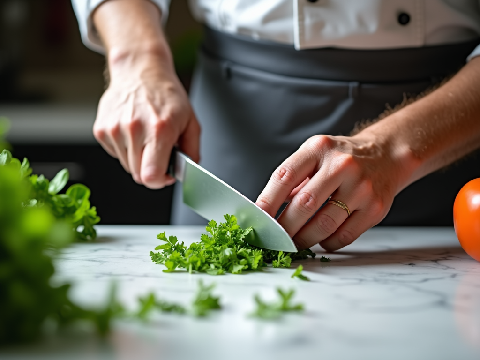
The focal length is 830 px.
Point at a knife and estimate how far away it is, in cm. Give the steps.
Location: (226, 202)
Endpoints: (169, 163), (296, 251)
Span in pixels = √((296 − 169)² + (251 − 163)²) = 155 px
Real span ≈ 14.5 cm
Distance from the camera = focal length × real span / span in pixels = 830 × 14.5 / 155 = 77.6 cm
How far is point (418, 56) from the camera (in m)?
0.940
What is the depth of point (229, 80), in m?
1.028
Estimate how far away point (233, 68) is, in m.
1.016
